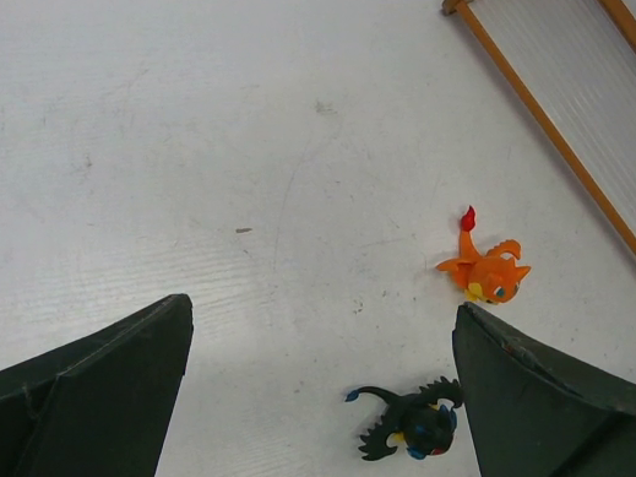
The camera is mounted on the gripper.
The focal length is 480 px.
How far back from the point at <558, 354> is the point at <34, 4> along the optical axis? Reply in plain English.
Answer:
The gap is 28.7 cm.
Tell me if the point at <396, 202> is nearer to the camera than 20 cm. Reply YES or NO.
Answer:
NO
i need the depth for the point at <458, 133>
Reply in plain English.
Answer:
It's roughly 45.1 cm from the lens.
Estimate how far from the lens the point at <630, 26> is. Reply in plain English.
Answer:
The camera is 50.7 cm from the point at <630, 26>.
What's farther from the viewpoint: the point at <552, 5> or the point at <281, 329>? Reply in plain English.
Answer:
The point at <552, 5> sits farther back.
